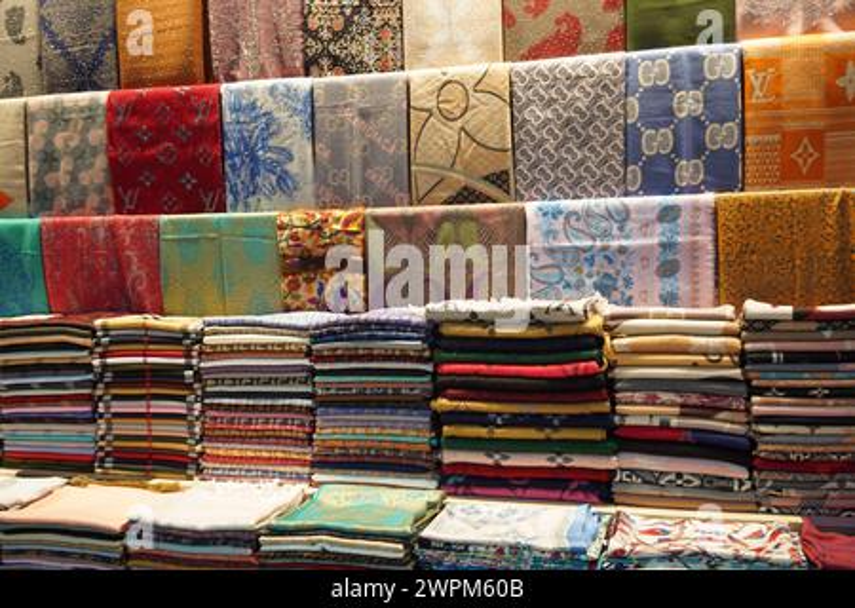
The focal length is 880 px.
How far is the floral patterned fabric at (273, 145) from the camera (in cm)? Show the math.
Edges: (269, 79), (269, 211)
Physical size ≈ 37.3 cm
Size in the image = 211 - 79 = 132 px
Distance from the camera = focal length × physical size / size in the image = 880 × 37.3 / 132 = 248.7 cm
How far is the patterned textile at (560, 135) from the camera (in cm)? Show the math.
Edges: (566, 57), (566, 199)
Physical size ≈ 36.7 cm
Size in the image = 199 - 57 = 142 px
Distance from the camera = focal length × physical size / size in the image = 880 × 36.7 / 142 = 227.4 cm
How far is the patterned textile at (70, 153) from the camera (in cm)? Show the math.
Edges: (70, 93), (70, 214)
Physical size ≈ 36.3 cm
Size in the image = 214 - 93 = 121 px
Distance from the camera = focal length × physical size / size in the image = 880 × 36.3 / 121 = 264.0 cm
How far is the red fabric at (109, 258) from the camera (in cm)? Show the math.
Edges: (43, 264), (160, 264)
Physical size ≈ 34.1 cm
Size in the image = 160 - 43 = 117 px
Distance from the camera = focal length × physical size / size in the image = 880 × 34.1 / 117 = 256.5 cm
